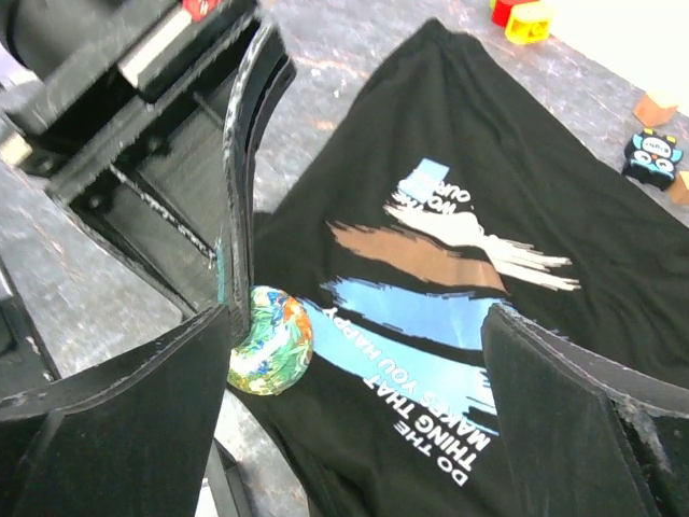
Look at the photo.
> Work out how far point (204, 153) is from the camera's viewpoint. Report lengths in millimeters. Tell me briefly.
From the lens, point (204, 153) is about 177 mm away.
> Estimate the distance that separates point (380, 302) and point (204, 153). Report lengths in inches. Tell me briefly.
In the real scene, point (380, 302) and point (204, 153) are separated by 9.4 in, point to point.
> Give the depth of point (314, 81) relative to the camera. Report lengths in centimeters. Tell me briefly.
Point (314, 81) lies at roughly 56.1 cm from the camera.
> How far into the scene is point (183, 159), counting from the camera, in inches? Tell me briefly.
Relative to the camera, point (183, 159) sits at a depth of 7.0 in.
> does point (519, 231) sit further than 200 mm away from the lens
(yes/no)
Yes
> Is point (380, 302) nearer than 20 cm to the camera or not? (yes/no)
No
